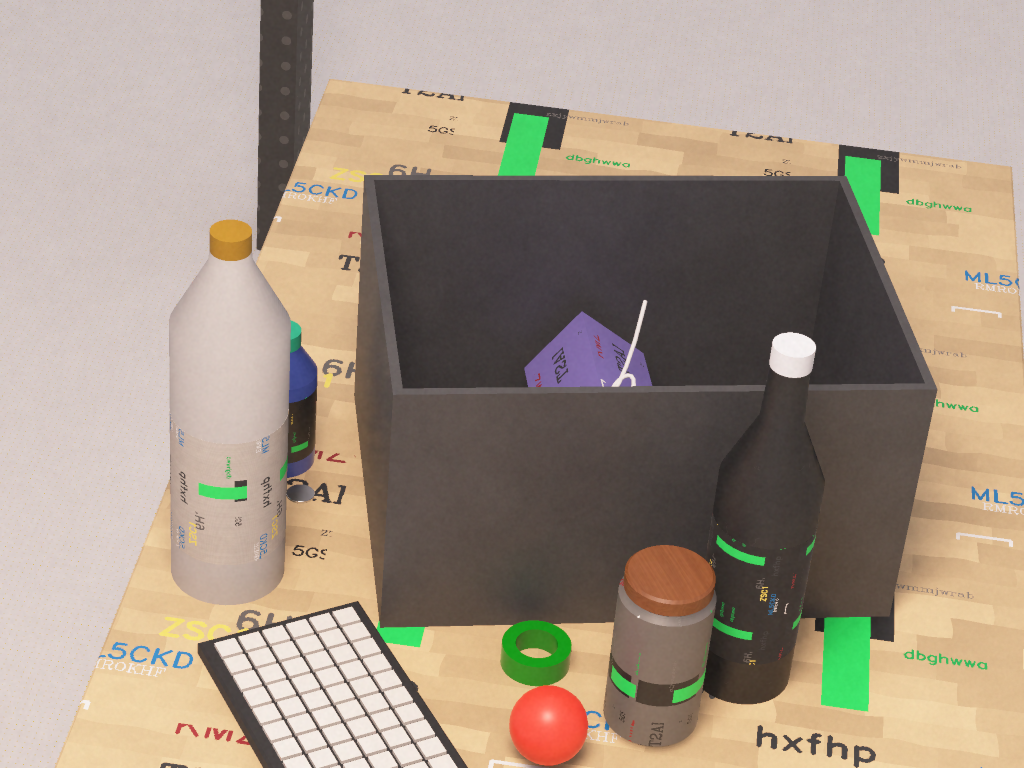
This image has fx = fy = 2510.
the depth at the spot at pixel column 872, row 522 (feet)? Number only.
6.3
The bottle at column 229, row 426 from the coin at column 300, row 493, distance (feet)? Number only.
0.7
Tell me the distance from the camera to the coin at column 300, row 493. In feet, please. Number only.
6.7
